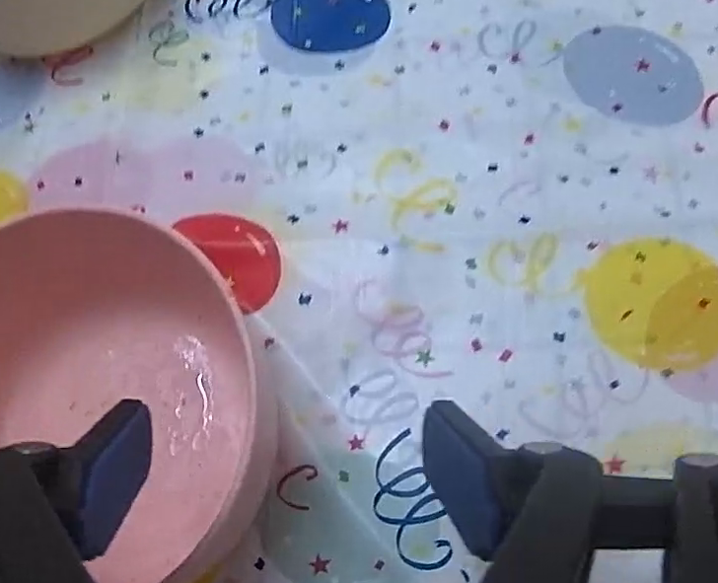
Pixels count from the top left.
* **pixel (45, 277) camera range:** 19 cm
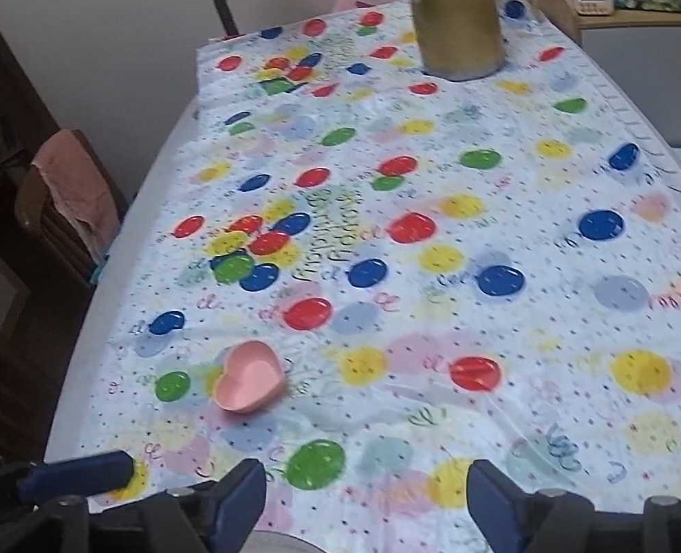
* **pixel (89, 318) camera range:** 63 cm
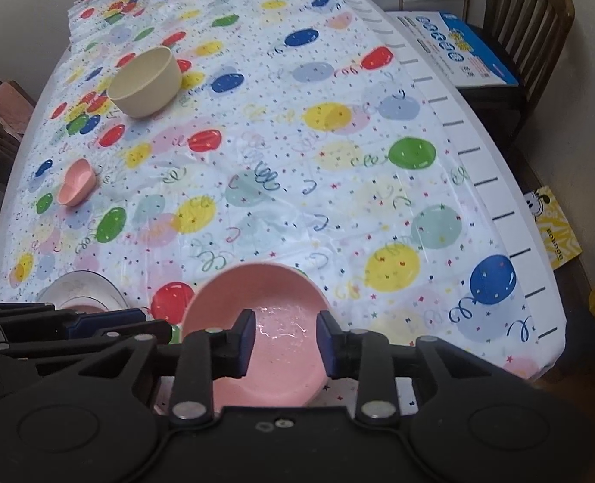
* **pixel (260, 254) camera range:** 28 cm
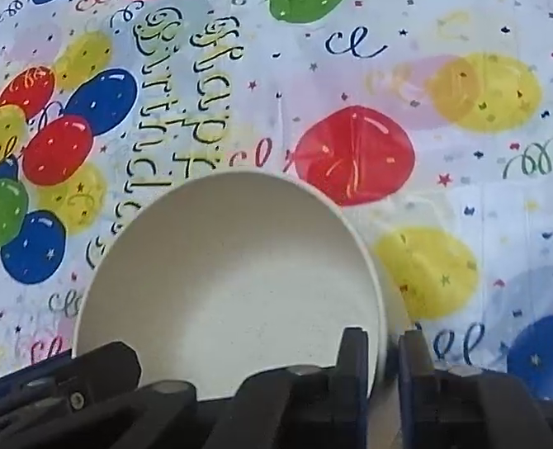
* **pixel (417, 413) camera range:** 10 cm
